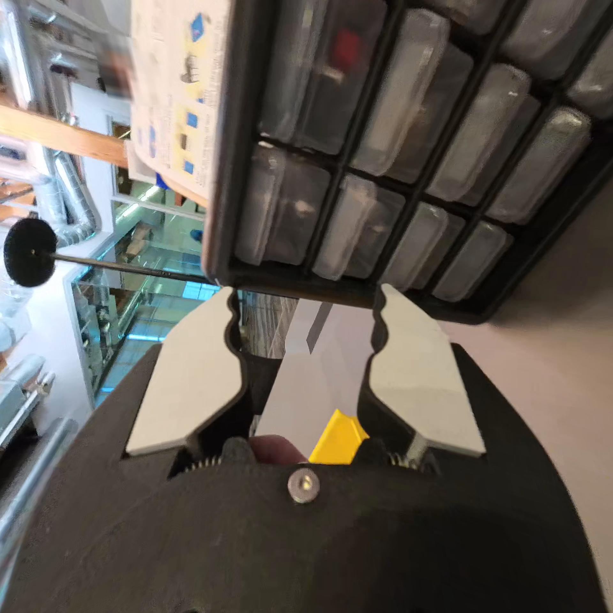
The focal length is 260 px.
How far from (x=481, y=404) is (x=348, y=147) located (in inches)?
4.63

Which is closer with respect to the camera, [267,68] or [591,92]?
[267,68]

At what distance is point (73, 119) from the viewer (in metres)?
2.838

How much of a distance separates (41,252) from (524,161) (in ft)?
7.061

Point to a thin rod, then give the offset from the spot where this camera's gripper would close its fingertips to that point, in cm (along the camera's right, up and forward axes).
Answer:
[30,252], offset (-153.3, 29.0, 128.4)

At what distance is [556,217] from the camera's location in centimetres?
15.7

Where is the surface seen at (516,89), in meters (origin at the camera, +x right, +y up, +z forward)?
(0.092, 0.095, 0.113)

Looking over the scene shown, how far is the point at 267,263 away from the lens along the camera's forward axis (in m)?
0.147

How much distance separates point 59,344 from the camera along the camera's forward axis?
312.3cm

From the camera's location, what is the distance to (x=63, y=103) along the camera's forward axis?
8.770 feet

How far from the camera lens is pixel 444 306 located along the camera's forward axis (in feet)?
0.601

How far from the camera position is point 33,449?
3.363 meters

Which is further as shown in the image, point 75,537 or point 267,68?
point 267,68

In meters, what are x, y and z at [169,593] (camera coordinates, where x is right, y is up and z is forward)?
(-0.020, -0.042, 0.037)

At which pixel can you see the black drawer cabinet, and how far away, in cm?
[335,166], 12.6 cm

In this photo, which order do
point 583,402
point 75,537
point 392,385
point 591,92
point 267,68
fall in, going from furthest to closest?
point 583,402, point 591,92, point 267,68, point 392,385, point 75,537

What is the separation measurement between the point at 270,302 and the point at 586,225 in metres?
4.341

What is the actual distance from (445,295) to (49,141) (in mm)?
3093

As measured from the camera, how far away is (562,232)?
160 millimetres
